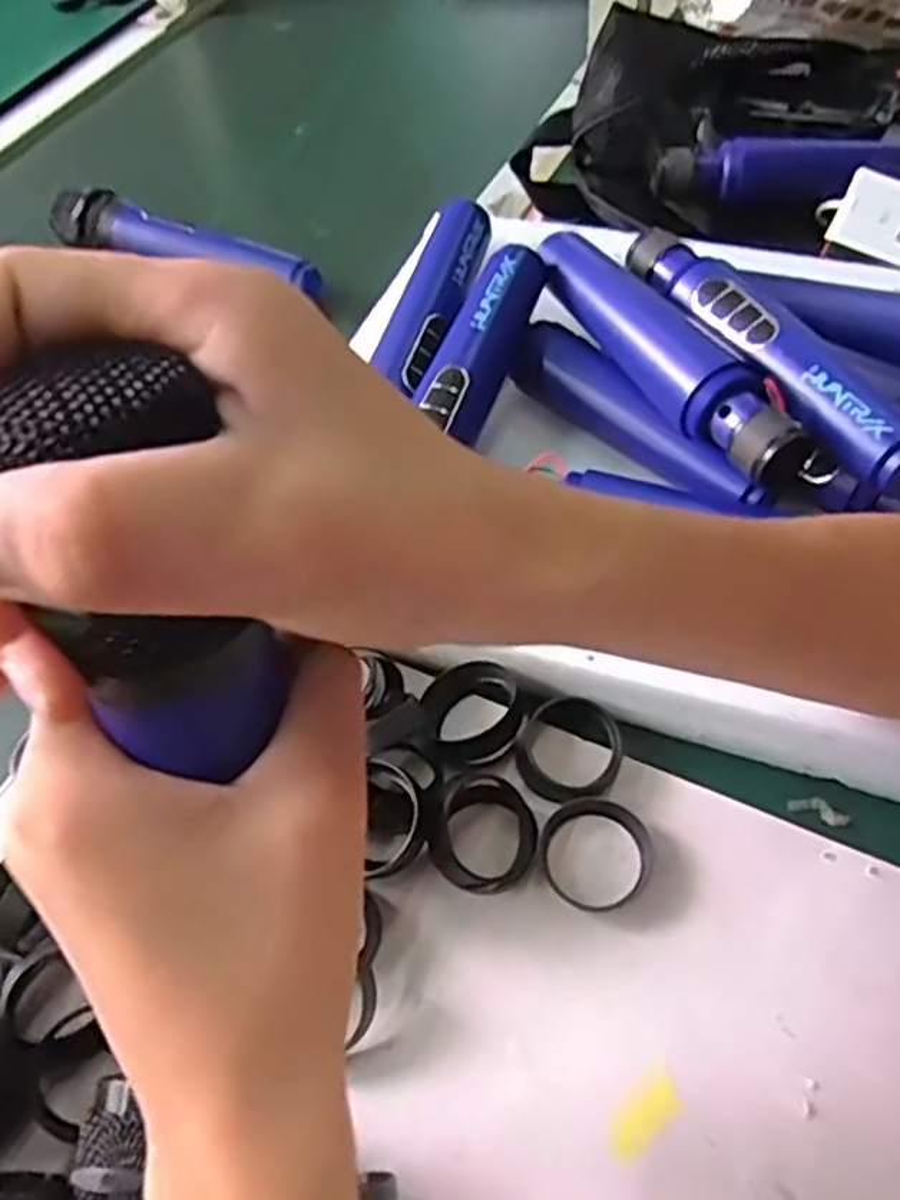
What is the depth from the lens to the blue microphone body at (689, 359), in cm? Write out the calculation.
Edge pixels: (539, 248), (800, 465)
True span across the view ≈ 16.2 cm
Apparent span = √((800 - 539)² + (465 - 248)²) = 339 px
Focal length ≈ 890 px
Distance = focal length × true span / apparent span = 890 × 16.2 / 339 = 42.5 cm
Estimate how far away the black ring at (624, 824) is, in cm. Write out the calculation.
Edge pixels: (593, 797), (593, 913)
True span across the view ≈ 4.6 cm
Apparent span = 913 - 797 = 116 px
Distance = focal length × true span / apparent span = 890 × 4.6 / 116 = 35.3 cm
